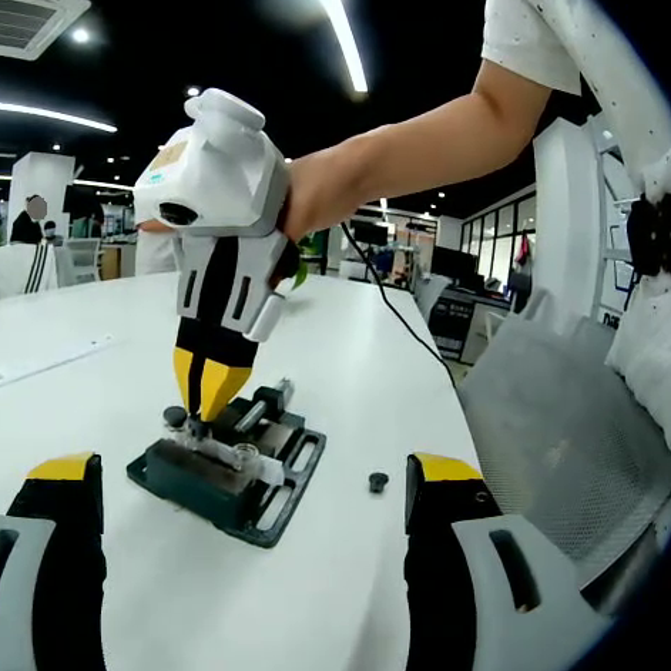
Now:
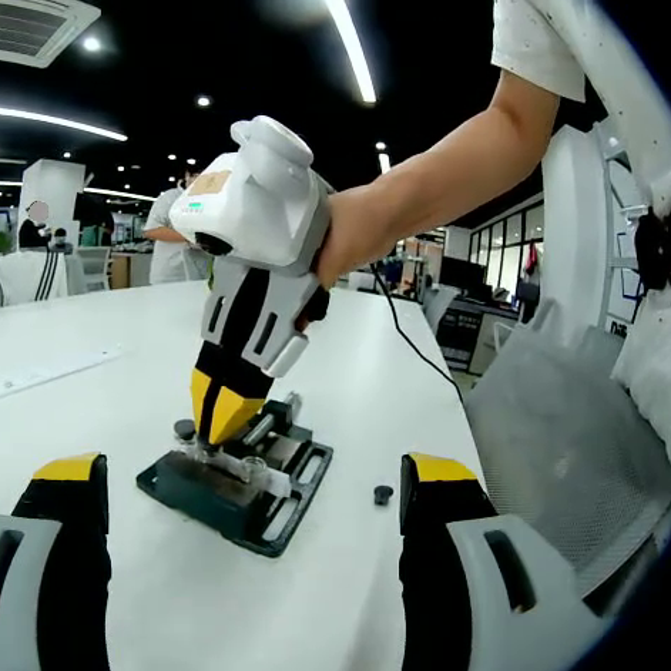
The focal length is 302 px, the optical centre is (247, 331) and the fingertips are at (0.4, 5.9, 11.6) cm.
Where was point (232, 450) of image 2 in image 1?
[223, 437]
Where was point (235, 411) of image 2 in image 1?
[222, 382]
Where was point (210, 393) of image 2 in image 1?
[194, 369]
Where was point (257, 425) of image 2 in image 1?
[248, 412]
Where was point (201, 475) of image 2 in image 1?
[191, 462]
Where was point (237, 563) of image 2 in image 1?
[230, 554]
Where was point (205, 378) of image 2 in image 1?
[187, 354]
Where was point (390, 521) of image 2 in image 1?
[388, 511]
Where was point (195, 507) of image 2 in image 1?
[186, 497]
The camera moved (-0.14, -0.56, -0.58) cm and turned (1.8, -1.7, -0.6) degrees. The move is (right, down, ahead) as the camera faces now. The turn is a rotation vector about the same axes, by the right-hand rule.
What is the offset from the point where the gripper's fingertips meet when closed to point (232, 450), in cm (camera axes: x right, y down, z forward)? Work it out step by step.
Same point in image 1: (223, 437)
Lens distortion: small
With the camera's turn undone = (223, 437) rotated by (-1.8, 1.7, 0.6) degrees = (231, 447)
Parallax in y = 447 − 450 = -3 px, too small to triangulate
Depth by eye ≈ 24.4 cm
Right of the camera ≈ -1.2 cm
Down from the camera ≈ 10.2 cm
Offset = (right, down, depth) − fingertips = (-1.2, 10.2, 24.4) − (0.4, 5.9, 11.6) = (-1.6, 4.3, 12.8) cm
Would closing now pinch that exact spot? no
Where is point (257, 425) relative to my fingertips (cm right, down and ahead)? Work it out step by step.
Same point in image 1: (248, 412)
Lens distortion: small
With the camera's turn undone = (248, 412) rotated by (-1.8, 1.7, 0.6) degrees = (256, 422)
Parallax in y = 422 − 425 = -3 px, too small to triangulate
Depth by eye ≈ 29.8 cm
Right of the camera ≈ 1.0 cm
Down from the camera ≈ 9.5 cm
Offset = (right, down, depth) − fingertips = (1.0, 9.5, 29.8) − (0.4, 5.9, 11.6) = (0.6, 3.6, 18.2) cm
Would closing now pinch that exact spot? no
